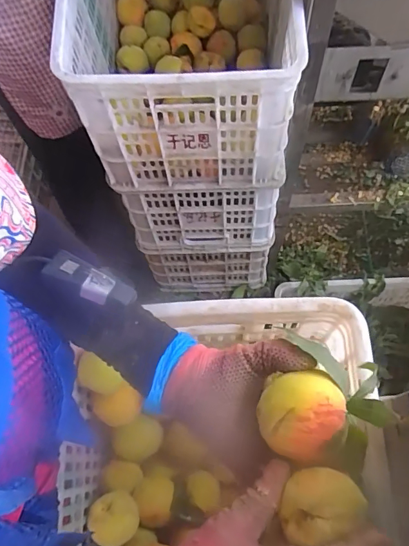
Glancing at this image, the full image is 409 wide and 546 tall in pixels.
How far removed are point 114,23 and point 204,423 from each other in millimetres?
867

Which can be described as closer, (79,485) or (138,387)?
(138,387)

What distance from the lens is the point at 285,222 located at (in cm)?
163.5

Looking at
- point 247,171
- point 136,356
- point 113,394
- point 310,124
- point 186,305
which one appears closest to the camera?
point 136,356

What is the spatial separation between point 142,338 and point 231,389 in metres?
0.09

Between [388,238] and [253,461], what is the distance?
1374 millimetres

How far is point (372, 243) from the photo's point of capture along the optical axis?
1.53 metres

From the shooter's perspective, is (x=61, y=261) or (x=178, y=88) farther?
(x=178, y=88)

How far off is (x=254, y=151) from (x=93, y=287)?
49.5 centimetres

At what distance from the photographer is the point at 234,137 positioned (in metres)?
0.73

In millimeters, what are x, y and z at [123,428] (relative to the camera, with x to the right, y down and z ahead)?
(-105, 210, 573)

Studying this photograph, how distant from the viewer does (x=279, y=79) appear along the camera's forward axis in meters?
0.60

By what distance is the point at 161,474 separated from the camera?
0.59 metres

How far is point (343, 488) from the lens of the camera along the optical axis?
0.952 feet

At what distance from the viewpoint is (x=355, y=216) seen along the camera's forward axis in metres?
1.57

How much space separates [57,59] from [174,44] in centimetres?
38.7

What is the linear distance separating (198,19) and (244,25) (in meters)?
0.09

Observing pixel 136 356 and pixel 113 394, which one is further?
pixel 113 394

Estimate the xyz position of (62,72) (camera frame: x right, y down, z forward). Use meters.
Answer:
(-0.186, -0.263, 0.622)

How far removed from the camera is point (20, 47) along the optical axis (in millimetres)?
781

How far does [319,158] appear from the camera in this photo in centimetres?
120.1

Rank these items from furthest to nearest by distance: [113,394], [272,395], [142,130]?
[142,130] > [113,394] > [272,395]

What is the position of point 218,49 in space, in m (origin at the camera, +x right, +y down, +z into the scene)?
(0.033, -0.448, 0.924)
